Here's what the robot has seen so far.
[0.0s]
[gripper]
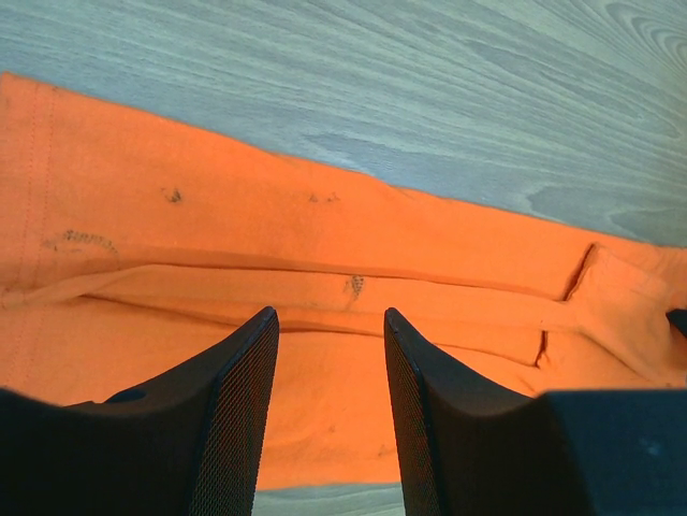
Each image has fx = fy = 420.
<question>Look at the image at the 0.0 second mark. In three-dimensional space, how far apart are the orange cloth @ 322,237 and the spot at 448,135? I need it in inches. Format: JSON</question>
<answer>{"estimate_in": 4.6}</answer>
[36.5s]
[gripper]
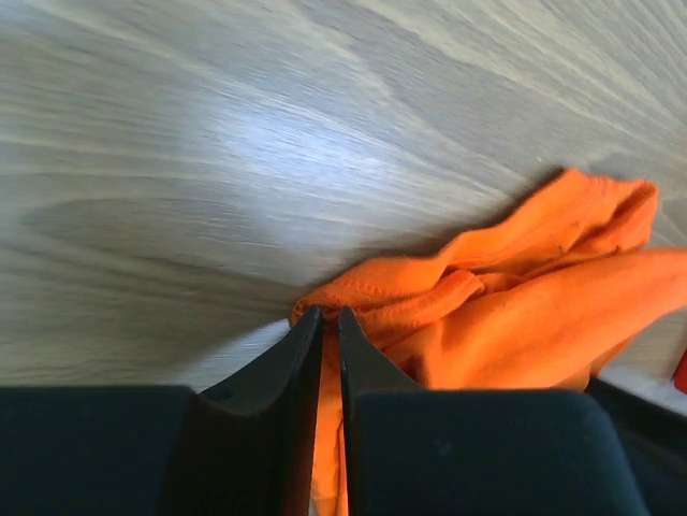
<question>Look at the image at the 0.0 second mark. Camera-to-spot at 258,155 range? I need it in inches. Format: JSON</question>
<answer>{"estimate_in": 9.4}</answer>
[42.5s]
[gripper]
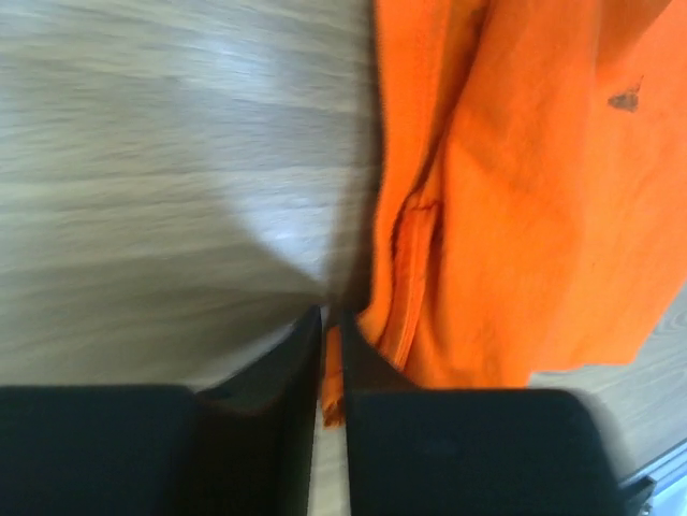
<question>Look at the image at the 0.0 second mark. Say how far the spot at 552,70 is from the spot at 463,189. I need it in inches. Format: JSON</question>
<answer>{"estimate_in": 5.1}</answer>
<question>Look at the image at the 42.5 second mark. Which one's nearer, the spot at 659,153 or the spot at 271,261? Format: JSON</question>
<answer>{"estimate": "spot at 271,261"}</answer>
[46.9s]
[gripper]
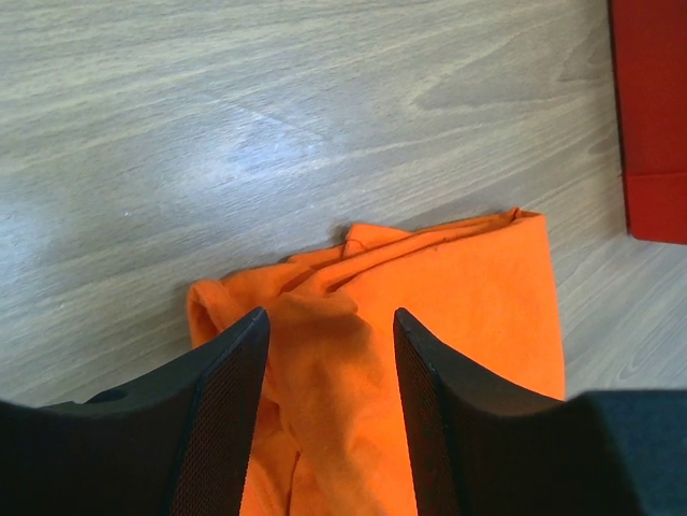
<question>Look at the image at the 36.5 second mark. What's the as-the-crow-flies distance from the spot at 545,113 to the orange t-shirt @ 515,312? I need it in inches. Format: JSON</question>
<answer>{"estimate_in": 3.6}</answer>
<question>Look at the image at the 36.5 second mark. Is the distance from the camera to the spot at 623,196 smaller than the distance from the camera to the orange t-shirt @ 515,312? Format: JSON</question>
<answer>{"estimate": false}</answer>
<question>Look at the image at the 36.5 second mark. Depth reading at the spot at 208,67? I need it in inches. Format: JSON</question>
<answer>{"estimate_in": 4.4}</answer>
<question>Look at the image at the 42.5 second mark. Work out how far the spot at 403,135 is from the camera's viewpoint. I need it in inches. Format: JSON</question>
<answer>{"estimate_in": 5.4}</answer>
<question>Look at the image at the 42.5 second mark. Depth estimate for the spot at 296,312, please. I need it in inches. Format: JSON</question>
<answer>{"estimate_in": 6.0}</answer>
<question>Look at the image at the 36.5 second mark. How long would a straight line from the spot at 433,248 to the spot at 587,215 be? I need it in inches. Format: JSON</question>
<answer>{"estimate_in": 3.8}</answer>
